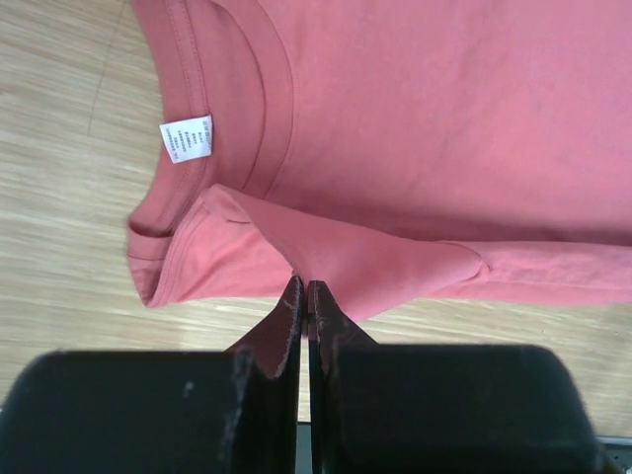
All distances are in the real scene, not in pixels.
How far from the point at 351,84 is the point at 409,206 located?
0.110 meters

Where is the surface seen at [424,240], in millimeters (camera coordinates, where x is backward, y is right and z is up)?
(-340, 94, -1)

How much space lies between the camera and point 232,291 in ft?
1.017

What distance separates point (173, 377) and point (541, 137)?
373 millimetres

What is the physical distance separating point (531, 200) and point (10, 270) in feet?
1.390

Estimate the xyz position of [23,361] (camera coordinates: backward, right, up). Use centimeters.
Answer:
(-29.7, -22.7, -9.5)

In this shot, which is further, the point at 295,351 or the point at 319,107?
the point at 319,107

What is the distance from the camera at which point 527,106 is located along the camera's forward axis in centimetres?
31.4

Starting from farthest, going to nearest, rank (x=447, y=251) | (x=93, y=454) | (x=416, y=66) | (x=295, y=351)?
(x=447, y=251) → (x=416, y=66) → (x=295, y=351) → (x=93, y=454)

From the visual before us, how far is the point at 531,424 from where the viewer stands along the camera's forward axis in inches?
1.20

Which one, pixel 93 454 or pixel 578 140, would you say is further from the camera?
pixel 578 140

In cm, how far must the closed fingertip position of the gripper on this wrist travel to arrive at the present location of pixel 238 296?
17.9

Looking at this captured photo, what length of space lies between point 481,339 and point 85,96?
0.410 metres

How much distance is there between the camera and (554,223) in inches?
14.55

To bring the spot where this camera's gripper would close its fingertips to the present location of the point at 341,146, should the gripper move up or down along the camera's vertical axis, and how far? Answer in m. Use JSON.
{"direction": "up", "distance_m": 0.088}

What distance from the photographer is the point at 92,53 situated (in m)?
0.233

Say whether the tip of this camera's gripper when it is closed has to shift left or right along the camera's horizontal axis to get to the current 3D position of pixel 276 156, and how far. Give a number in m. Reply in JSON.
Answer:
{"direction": "left", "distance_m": 0.026}

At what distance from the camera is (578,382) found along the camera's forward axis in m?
0.481

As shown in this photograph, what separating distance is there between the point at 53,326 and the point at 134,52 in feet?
0.685

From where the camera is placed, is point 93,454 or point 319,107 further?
point 319,107

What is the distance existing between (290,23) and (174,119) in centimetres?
10.0

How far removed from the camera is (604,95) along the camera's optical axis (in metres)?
0.328

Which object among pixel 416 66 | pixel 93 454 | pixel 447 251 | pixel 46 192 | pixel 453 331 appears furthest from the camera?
pixel 453 331

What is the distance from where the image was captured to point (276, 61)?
259 millimetres

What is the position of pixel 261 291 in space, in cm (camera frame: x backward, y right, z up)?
(-31.5, -4.5, -4.3)

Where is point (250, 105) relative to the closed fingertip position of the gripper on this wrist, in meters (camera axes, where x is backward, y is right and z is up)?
(-0.116, -0.042, 0.110)

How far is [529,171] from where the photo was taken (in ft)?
1.113
